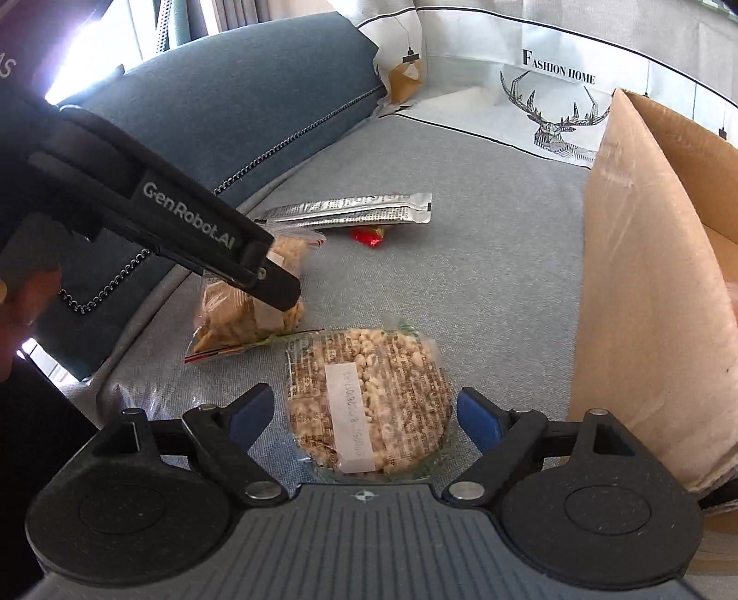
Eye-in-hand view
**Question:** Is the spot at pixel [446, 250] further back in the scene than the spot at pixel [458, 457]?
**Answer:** yes

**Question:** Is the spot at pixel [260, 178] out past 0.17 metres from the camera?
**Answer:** yes

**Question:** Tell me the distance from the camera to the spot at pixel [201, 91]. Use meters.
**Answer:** approx. 0.222 metres

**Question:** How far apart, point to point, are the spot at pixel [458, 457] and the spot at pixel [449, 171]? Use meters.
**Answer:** approx. 0.288 metres

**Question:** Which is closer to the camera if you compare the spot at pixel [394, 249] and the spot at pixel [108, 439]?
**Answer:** the spot at pixel [108, 439]

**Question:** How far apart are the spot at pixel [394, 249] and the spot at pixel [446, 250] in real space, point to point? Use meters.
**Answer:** approx. 0.040 metres

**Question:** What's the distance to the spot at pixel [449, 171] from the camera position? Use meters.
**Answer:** approx. 0.333 metres

